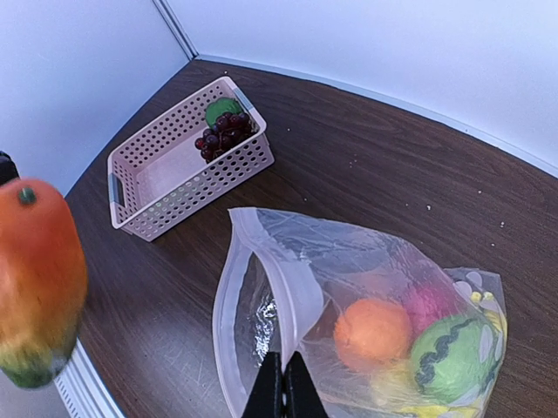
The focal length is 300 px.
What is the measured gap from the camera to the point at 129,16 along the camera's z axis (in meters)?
0.64

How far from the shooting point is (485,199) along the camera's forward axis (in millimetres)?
356

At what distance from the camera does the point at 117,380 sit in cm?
37.8

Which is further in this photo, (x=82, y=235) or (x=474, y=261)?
(x=82, y=235)

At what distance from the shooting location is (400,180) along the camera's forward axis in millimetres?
411

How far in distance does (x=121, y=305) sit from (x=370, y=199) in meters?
0.45

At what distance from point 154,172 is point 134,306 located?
27.8cm

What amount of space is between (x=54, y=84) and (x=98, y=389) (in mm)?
720

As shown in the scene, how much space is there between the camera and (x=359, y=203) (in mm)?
414

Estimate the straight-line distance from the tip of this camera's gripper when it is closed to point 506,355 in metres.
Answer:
0.34

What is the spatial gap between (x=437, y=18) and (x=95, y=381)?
798 millimetres

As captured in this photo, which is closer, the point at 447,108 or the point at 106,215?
the point at 447,108

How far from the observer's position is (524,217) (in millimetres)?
323

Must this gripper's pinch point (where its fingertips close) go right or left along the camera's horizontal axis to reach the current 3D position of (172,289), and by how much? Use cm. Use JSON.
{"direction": "left", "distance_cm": 17.7}

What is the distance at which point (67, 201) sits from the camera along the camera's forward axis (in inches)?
25.82

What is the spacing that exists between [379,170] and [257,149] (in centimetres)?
18.9

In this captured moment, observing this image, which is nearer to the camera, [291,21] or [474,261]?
[474,261]

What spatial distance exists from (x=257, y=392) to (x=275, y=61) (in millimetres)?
696

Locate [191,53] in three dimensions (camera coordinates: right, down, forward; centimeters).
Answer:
(-29.3, -48.9, 82.3)

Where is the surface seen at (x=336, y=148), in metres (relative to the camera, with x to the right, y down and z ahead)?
(0.087, -0.096, 0.472)

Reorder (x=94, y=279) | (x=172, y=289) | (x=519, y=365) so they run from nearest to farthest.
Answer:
1. (x=519, y=365)
2. (x=172, y=289)
3. (x=94, y=279)

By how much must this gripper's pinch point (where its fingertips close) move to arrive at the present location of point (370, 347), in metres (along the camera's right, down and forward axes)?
(0.079, 0.075, 0.151)

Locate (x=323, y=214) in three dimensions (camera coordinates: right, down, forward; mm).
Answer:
(57, 10, 422)

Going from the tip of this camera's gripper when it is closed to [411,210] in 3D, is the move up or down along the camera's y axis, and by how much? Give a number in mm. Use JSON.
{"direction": "up", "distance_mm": 50}

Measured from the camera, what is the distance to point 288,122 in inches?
21.06

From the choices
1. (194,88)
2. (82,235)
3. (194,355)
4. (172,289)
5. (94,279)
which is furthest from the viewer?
(194,88)

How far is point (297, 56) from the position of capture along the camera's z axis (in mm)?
579
